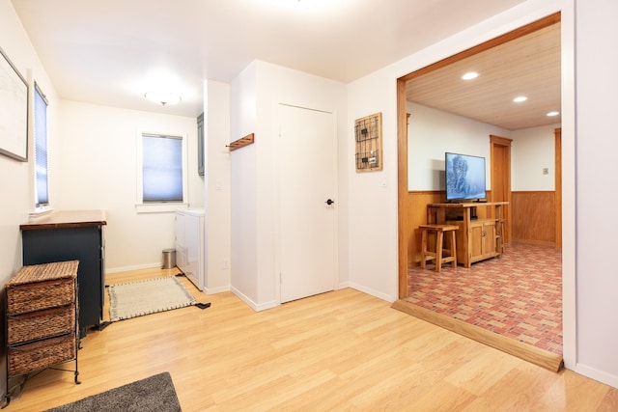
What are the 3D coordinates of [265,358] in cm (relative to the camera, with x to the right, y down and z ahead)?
(-29, 101, 198)

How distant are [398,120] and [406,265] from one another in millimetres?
1427

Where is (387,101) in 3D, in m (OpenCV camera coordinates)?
(0.78, -1.03, 2.96)

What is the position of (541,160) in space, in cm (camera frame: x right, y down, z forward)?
(454, -89, 586)

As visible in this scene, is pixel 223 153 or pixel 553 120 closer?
pixel 223 153

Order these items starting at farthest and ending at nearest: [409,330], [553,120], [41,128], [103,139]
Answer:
[553,120]
[103,139]
[41,128]
[409,330]

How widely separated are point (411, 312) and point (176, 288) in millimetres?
2557

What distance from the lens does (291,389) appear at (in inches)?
65.4

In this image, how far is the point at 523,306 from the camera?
275cm

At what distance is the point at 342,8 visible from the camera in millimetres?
2018

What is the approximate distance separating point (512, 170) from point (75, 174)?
301 inches

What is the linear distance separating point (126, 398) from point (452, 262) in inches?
158

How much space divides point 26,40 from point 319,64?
7.65 ft

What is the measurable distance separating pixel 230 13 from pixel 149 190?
3187 mm

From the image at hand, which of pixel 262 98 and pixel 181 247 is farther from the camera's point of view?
pixel 181 247

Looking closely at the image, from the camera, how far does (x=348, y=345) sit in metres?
2.12

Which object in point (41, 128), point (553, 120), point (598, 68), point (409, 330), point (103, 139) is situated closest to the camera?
point (598, 68)

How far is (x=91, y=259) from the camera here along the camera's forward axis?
2236 millimetres

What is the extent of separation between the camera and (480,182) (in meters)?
5.11

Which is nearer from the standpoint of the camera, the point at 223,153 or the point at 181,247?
the point at 223,153

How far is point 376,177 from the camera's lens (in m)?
3.09

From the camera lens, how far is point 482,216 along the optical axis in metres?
5.32

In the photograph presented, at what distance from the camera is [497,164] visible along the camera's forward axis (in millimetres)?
6051
